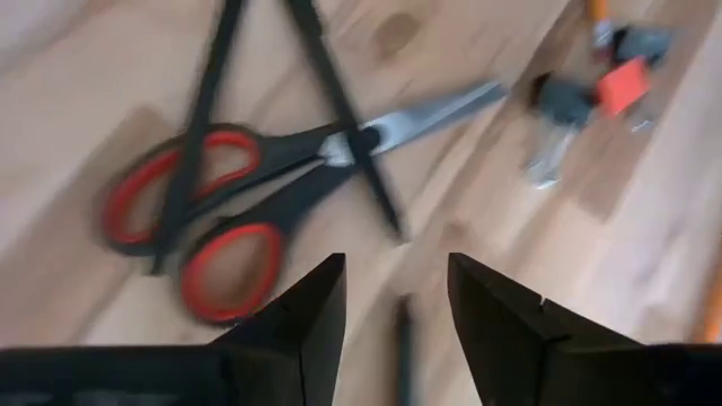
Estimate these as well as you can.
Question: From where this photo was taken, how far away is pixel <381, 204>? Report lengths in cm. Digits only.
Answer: 16.9

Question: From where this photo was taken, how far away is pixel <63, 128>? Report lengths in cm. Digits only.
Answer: 14.4

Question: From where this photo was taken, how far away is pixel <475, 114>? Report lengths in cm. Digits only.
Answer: 18.7

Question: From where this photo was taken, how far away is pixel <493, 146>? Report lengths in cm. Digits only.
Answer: 18.7

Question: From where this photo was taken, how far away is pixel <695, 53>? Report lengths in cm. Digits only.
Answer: 22.6

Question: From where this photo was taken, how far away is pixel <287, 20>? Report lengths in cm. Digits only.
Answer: 16.8

